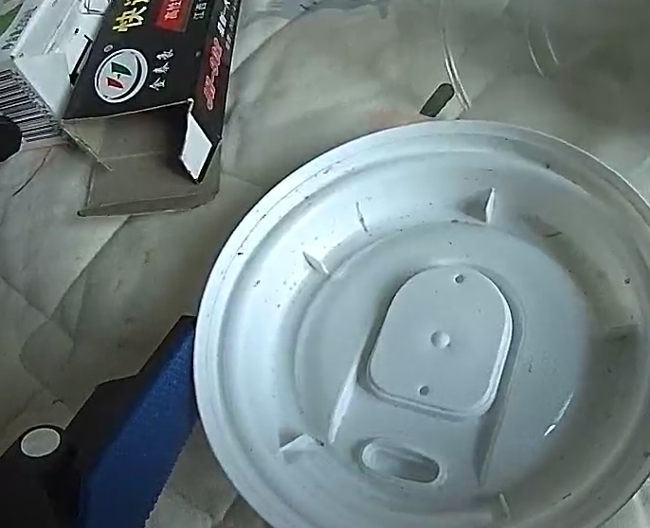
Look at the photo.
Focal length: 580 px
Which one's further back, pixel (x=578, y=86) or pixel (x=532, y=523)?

pixel (x=578, y=86)

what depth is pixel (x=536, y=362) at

11.3cm

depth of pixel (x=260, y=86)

17.4cm

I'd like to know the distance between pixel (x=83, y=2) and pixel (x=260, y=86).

7.2cm

